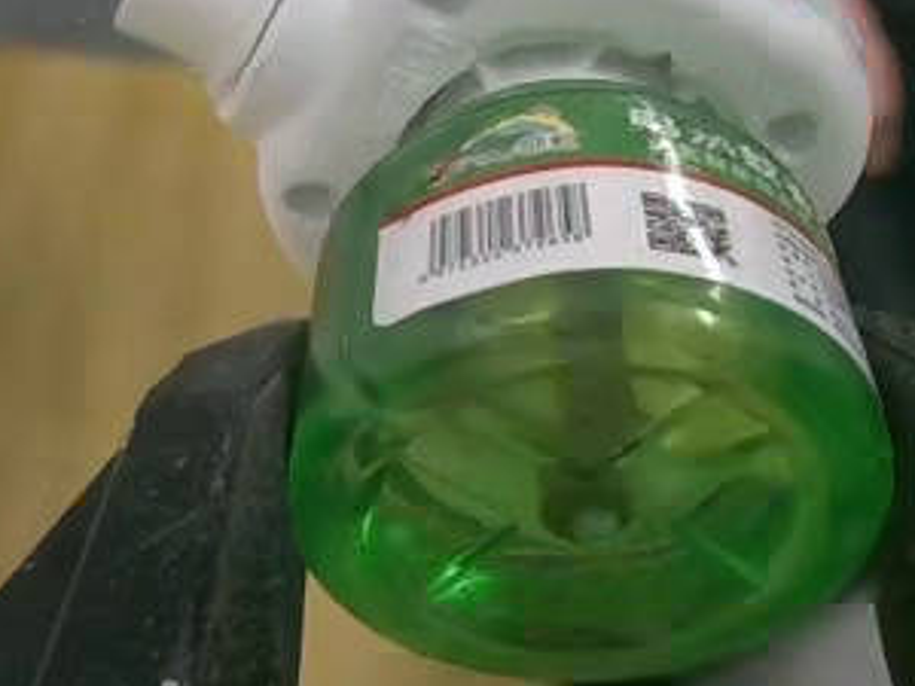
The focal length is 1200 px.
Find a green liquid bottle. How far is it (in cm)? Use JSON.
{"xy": [593, 443], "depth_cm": 8.1}
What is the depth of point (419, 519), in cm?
8.5
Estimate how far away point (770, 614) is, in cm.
8.9
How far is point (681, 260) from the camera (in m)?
0.078
